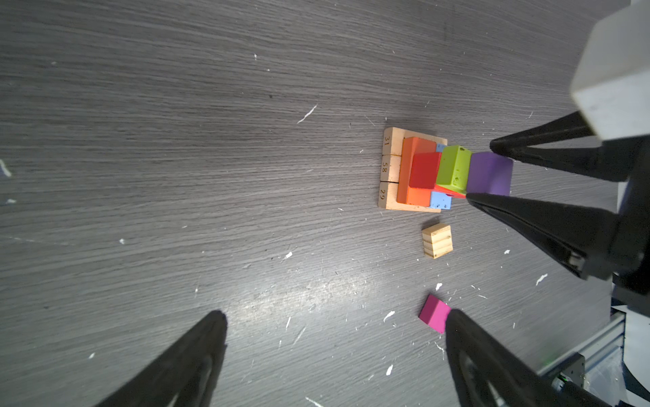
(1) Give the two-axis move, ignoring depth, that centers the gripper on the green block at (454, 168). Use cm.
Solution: right by 9.5, up by 2.7
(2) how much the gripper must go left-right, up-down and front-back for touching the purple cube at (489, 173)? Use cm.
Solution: right by 11.9, up by 2.6, forward by 9.4
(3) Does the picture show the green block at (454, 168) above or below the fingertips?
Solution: above
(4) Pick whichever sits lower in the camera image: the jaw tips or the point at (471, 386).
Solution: the point at (471, 386)
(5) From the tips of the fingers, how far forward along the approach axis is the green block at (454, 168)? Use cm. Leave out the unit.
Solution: 10.1
